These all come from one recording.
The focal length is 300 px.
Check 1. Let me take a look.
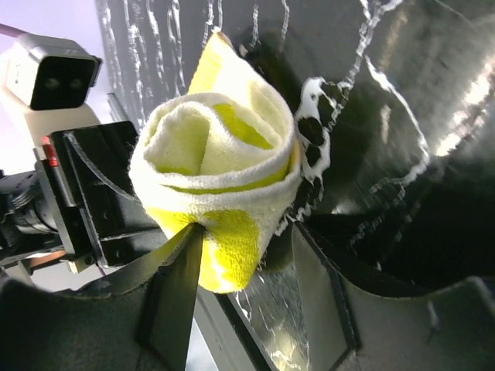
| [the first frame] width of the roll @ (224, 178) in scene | 7cm |
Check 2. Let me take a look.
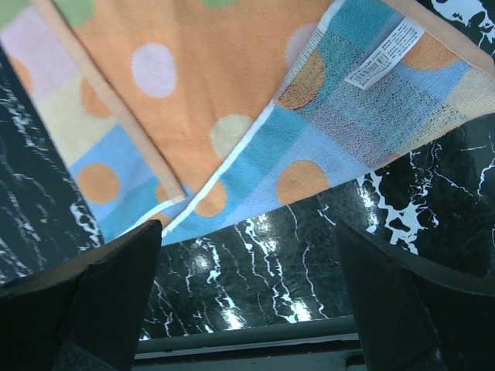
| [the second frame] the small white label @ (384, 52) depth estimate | 19cm |
